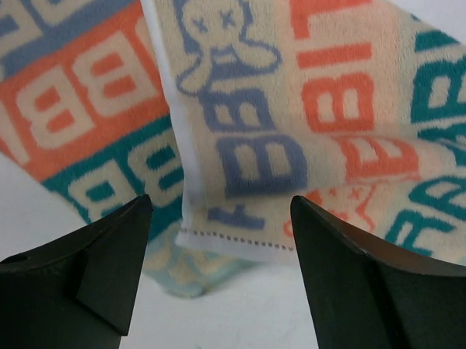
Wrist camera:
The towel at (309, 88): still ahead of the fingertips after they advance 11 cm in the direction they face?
No
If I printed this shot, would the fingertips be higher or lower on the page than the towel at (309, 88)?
Lower
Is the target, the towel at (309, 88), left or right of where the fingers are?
Right
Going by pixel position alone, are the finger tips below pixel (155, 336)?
No
